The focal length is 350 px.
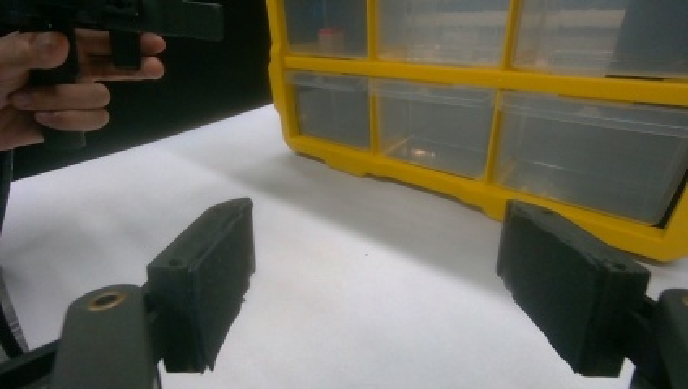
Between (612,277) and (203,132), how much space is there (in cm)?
55.9

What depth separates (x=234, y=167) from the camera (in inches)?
16.67

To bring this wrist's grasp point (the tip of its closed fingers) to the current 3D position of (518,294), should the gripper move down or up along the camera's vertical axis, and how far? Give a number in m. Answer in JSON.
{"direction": "down", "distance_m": 0.019}

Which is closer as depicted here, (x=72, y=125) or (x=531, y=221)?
(x=531, y=221)

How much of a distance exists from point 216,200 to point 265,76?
372 mm

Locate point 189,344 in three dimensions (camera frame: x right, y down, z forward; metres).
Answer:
(-0.029, 0.028, 0.066)

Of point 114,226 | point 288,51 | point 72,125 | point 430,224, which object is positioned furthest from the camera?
point 288,51

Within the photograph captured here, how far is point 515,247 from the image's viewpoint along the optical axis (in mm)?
91

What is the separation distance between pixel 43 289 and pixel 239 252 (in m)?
0.267

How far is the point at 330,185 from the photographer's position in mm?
373

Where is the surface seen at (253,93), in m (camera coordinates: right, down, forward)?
(-0.164, -0.185, 0.646)

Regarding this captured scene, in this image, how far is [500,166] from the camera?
290 millimetres

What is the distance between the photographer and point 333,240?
0.947 feet

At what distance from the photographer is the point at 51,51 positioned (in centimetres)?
19.0

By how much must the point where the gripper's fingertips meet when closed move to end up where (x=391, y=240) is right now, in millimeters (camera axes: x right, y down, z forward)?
(30, 31, 172)

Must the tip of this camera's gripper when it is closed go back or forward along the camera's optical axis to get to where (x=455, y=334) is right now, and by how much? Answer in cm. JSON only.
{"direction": "forward", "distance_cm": 9.1}

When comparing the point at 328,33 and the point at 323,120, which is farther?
the point at 323,120

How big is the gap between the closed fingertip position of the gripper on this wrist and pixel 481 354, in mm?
131

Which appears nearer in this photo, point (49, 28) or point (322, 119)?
point (49, 28)

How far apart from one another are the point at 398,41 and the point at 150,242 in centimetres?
27.6

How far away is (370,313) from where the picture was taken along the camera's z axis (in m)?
0.221

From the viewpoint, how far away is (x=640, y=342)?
6.3 centimetres

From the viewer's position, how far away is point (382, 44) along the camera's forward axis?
1.050 feet

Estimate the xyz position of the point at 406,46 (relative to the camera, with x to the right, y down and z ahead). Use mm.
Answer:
(55, -129, 306)

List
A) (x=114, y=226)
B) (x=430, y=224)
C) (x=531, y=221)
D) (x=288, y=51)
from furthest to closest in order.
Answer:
(x=288, y=51), (x=114, y=226), (x=430, y=224), (x=531, y=221)

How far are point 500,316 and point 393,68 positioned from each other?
0.216m

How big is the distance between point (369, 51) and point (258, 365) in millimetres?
272
